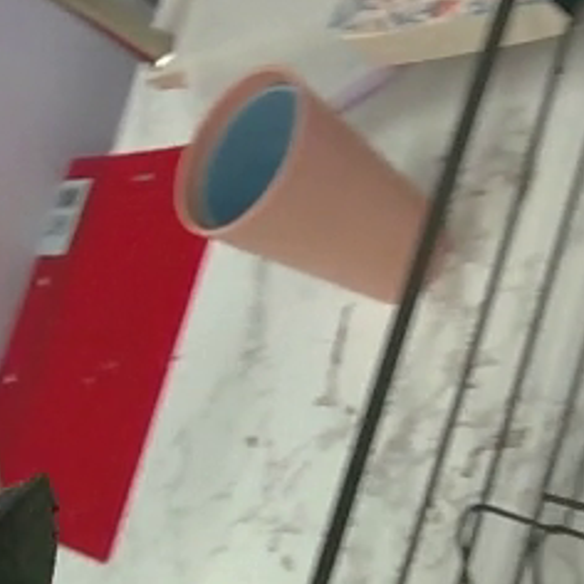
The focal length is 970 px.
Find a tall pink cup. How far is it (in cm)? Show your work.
Location: (298, 184)
Endpoints: (277, 262), (334, 109)
Apparent size = sqrt((334 - 277)**2 + (262 - 109)**2) = 163 px
Real size ~ 7.6 cm
Distance from the camera = focal length * real size / apparent size = 970 * 7.6 / 163 = 45.2 cm
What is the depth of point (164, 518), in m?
0.615
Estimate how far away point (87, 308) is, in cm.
76.4
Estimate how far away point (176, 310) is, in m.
0.680
